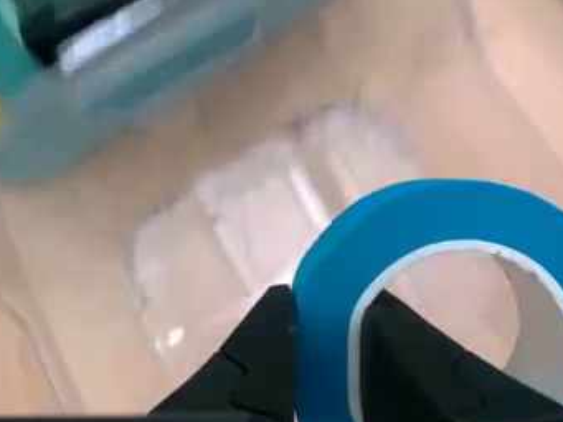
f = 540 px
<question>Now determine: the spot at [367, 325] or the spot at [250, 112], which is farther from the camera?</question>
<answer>the spot at [250, 112]</answer>
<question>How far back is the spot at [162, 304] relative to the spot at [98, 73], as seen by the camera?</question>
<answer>6.4 cm</answer>
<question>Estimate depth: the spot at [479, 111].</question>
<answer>26.7 cm</answer>
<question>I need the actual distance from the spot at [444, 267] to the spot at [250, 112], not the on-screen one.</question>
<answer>12.3 cm</answer>
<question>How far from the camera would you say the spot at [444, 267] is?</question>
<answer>25.1 cm</answer>
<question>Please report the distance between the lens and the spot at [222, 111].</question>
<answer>27.6 cm</answer>
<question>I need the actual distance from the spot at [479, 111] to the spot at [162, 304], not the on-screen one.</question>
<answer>18.2 cm</answer>
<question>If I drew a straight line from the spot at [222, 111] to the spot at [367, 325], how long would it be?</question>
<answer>20.6 cm</answer>
